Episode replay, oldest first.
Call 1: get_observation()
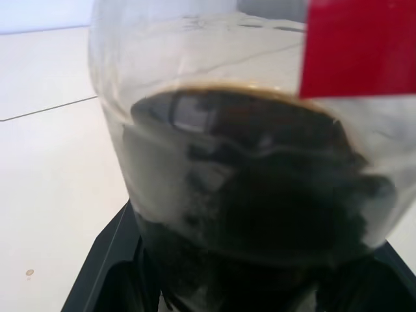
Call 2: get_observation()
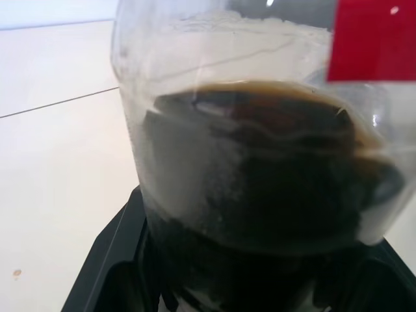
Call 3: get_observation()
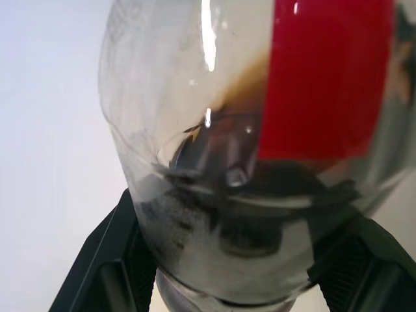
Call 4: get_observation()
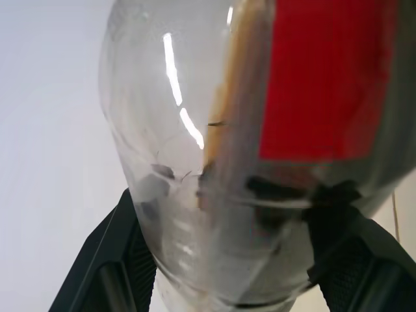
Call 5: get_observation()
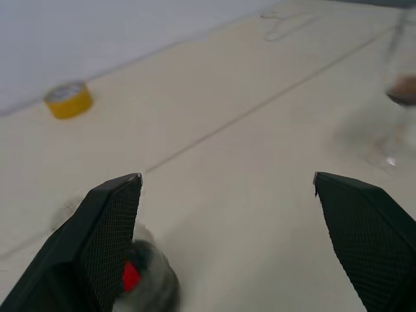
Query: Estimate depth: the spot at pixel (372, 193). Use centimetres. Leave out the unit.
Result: 7.3
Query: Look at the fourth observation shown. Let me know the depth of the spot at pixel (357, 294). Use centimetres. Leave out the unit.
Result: 6.7
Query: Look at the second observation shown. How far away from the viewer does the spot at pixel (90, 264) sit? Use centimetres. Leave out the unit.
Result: 6.1
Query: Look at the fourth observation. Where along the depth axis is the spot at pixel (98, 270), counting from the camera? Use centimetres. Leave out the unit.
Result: 6.0
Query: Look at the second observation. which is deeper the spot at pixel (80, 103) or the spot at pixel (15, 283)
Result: spot at pixel (80, 103)
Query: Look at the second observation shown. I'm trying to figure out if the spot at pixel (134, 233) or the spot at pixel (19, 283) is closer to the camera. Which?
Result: spot at pixel (134, 233)
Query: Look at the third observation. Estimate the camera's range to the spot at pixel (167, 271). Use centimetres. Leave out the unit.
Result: 7.0
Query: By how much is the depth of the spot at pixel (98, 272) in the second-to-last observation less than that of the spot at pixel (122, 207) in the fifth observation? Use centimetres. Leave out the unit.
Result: 2.0
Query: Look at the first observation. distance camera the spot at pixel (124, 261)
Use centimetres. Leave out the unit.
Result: 6.1
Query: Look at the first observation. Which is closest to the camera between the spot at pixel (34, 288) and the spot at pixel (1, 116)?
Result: spot at pixel (34, 288)
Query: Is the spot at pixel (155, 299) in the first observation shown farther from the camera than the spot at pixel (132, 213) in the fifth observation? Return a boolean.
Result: False
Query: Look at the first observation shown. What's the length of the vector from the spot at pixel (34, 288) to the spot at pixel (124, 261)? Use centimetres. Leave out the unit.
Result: 8.2
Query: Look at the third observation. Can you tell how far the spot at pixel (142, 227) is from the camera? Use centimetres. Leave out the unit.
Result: 6.8
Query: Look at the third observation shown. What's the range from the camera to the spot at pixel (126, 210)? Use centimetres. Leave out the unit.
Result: 7.1
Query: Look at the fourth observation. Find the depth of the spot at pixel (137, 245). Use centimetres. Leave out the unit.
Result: 6.9
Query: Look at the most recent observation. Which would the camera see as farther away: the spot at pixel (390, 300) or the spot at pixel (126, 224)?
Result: spot at pixel (126, 224)
